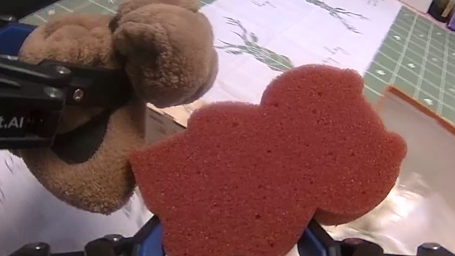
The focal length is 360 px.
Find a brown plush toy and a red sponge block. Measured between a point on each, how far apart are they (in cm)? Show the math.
Brown plush toy: pixel (157, 36), depth ~ 14.3 cm
Red sponge block: pixel (236, 186), depth ~ 13.2 cm
Gap in the image plane ~ 6.9 cm
Depth gap = 14.3 - 13.2 = 1.1 cm
Total distance = sqrt(gap in the image plane**2 + depth gap**2) = sqrt(6.9**2 + 1.1**2) = 7.0 cm
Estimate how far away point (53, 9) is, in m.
0.514
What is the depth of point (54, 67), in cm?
12.2
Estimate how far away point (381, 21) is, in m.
0.724
